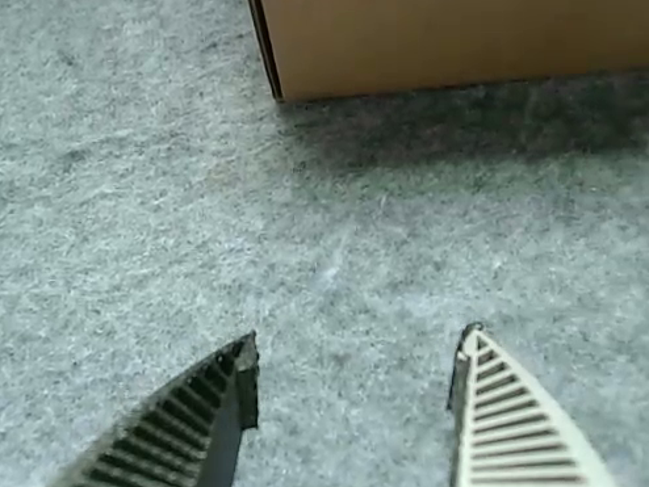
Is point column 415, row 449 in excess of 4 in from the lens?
yes
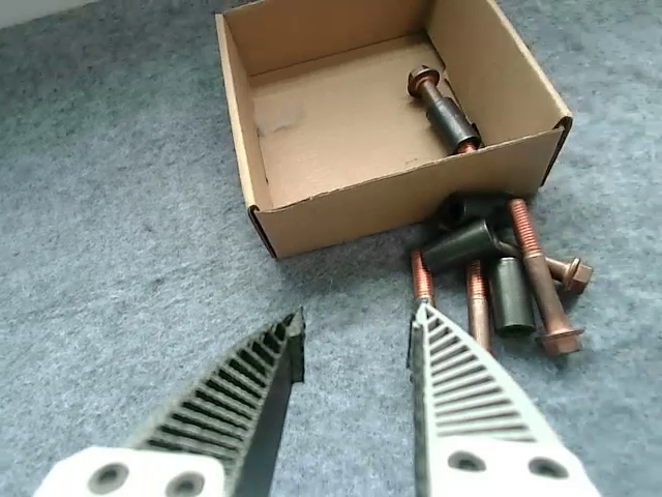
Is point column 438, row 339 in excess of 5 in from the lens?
no
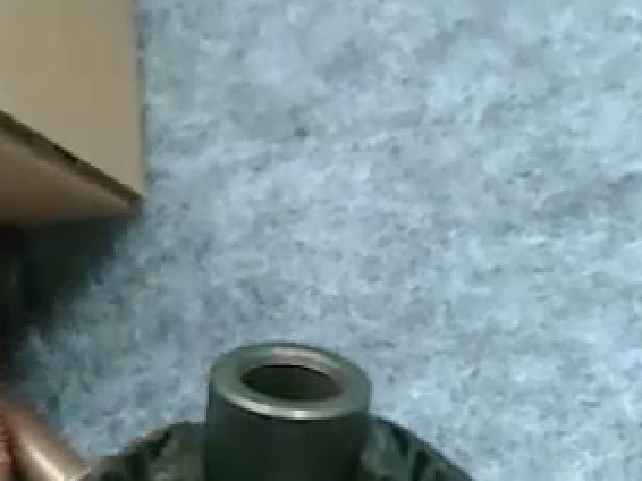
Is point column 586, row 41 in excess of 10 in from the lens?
no
